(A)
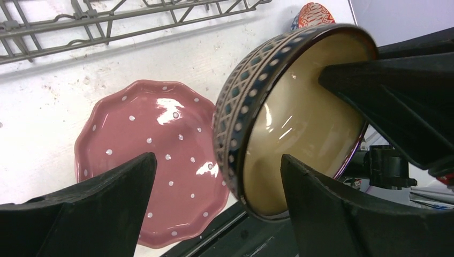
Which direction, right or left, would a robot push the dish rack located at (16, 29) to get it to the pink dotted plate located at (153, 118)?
right
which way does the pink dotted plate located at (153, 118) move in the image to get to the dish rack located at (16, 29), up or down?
up
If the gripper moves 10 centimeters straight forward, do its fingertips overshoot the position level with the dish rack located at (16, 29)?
no
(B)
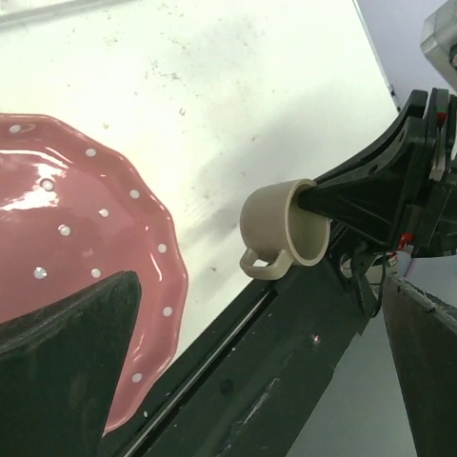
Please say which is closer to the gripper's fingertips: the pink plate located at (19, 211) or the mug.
the mug
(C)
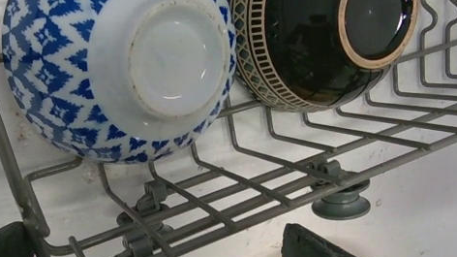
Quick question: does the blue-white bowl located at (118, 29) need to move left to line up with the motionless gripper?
no
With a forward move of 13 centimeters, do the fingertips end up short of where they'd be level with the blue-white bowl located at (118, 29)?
no
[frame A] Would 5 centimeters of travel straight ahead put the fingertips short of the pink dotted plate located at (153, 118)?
yes
